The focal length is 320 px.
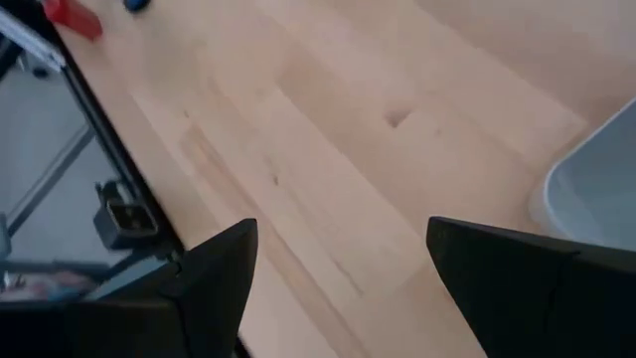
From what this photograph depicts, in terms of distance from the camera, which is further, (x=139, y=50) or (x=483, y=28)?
(x=139, y=50)

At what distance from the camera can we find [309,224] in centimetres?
29.5

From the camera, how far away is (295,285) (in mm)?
291

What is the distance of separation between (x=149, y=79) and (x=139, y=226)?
0.194m

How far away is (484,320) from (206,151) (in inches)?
12.83

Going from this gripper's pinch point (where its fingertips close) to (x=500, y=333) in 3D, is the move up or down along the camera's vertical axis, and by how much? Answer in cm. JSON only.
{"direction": "down", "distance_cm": 1.7}

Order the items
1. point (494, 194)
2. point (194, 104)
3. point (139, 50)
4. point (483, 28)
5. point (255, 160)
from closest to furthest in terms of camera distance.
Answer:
point (494, 194)
point (483, 28)
point (255, 160)
point (194, 104)
point (139, 50)

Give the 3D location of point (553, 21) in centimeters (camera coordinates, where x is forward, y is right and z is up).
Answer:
(24.7, 18.2, 12.1)

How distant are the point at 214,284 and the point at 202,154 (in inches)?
11.99

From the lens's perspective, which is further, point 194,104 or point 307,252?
point 194,104

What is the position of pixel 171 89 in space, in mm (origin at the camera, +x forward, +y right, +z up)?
(389, -175, 107)

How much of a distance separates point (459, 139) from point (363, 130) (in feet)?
0.264

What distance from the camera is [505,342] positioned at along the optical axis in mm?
72

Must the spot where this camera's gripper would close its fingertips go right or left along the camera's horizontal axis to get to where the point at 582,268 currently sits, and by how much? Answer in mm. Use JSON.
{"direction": "right", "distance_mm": 36}

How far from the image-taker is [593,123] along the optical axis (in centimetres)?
22.7

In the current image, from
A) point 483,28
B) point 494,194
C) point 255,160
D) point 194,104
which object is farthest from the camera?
point 194,104

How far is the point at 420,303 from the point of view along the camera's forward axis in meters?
0.251

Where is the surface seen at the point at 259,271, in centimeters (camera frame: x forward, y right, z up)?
(30.7, -5.4, -8.9)

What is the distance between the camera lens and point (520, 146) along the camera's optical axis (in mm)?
242

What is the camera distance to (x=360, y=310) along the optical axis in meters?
0.267

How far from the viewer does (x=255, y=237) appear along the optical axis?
108 mm

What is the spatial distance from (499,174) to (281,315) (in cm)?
21.8

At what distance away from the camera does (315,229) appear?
29.2cm

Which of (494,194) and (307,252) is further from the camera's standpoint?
(307,252)

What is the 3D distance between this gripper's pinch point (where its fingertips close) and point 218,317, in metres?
0.050

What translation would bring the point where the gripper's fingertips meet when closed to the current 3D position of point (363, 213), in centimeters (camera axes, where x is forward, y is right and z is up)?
(16.9, 2.9, -1.2)

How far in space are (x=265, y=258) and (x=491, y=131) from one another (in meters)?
0.223
